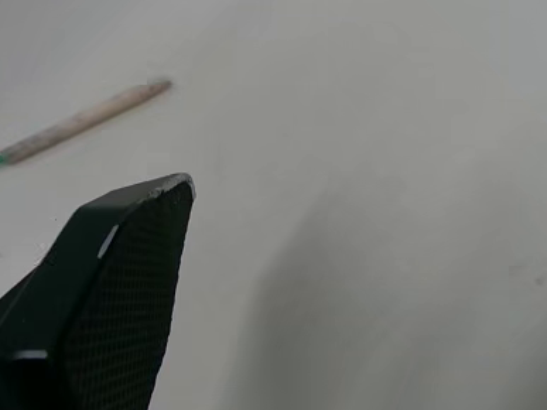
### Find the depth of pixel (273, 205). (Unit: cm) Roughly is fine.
Around 13 cm.

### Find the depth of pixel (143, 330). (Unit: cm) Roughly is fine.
Around 8 cm.

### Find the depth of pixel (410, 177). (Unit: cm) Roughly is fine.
Around 13 cm.

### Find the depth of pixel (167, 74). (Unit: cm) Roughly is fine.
Around 16 cm.

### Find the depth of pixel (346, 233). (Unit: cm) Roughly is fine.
Around 13 cm.

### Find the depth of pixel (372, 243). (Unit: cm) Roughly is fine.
Around 12 cm.

